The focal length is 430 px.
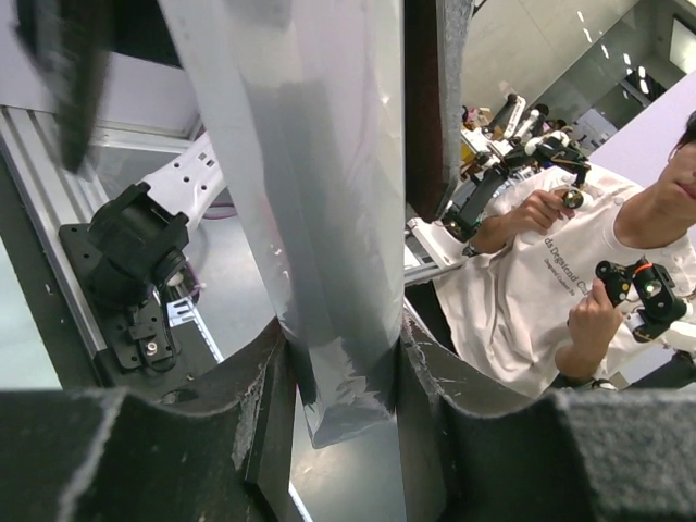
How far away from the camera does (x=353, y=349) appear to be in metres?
0.121

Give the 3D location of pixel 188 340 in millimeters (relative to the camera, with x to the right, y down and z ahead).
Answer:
(-198, 93, 513)

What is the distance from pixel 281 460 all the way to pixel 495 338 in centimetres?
98.0

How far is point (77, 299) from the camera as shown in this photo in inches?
17.95

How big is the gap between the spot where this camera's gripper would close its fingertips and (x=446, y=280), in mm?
974

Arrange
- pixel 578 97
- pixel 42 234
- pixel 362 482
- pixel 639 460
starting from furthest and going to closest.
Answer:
pixel 578 97
pixel 362 482
pixel 42 234
pixel 639 460

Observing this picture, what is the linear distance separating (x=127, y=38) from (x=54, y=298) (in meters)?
0.423

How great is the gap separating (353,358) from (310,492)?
0.443 m

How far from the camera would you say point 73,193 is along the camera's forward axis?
0.544 metres

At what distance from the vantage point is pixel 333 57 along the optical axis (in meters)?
0.069

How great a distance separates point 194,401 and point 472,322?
0.998 meters

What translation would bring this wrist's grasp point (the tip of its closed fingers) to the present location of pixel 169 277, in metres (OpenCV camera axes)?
(-0.185, -0.004, 0.282)

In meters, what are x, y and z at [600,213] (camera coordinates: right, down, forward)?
(0.531, -0.108, 0.899)

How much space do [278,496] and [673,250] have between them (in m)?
0.985

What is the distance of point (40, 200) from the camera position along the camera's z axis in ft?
1.668

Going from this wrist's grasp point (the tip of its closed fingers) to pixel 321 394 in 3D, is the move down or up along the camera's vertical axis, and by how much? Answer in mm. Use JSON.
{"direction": "down", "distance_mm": 22}

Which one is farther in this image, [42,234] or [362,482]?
[362,482]

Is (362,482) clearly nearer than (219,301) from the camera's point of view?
Yes

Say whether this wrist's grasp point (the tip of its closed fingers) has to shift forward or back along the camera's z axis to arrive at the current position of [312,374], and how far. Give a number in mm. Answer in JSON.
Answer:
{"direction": "back", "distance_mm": 26}

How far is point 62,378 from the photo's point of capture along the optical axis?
41.0 cm

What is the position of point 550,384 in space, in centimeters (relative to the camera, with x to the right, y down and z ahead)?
(44.9, 27.1, 95.3)

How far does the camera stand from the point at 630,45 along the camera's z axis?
4.283 meters

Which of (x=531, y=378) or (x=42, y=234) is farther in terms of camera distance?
(x=531, y=378)

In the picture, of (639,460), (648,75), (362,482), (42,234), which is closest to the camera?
(639,460)

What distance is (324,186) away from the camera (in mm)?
91

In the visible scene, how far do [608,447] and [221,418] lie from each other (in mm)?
44

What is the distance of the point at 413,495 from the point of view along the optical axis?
0.095 metres
